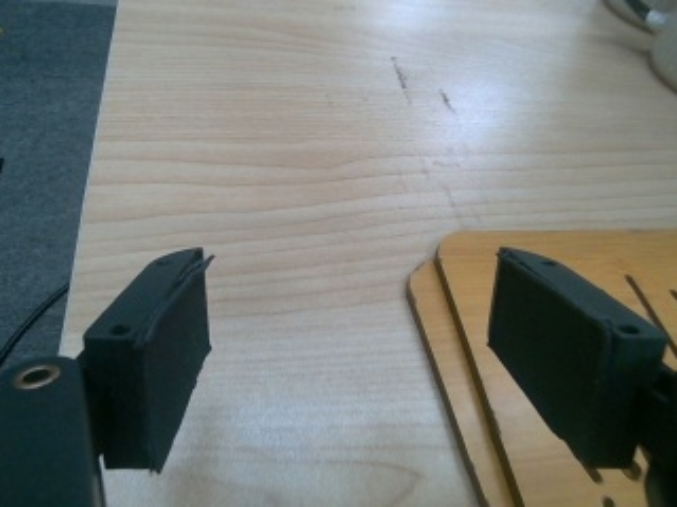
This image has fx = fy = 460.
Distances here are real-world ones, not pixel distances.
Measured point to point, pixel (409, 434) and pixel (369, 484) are 2 cm apart.
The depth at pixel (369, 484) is 13 cm.
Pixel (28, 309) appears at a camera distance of 76 cm.
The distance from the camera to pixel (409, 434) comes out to 14 cm.
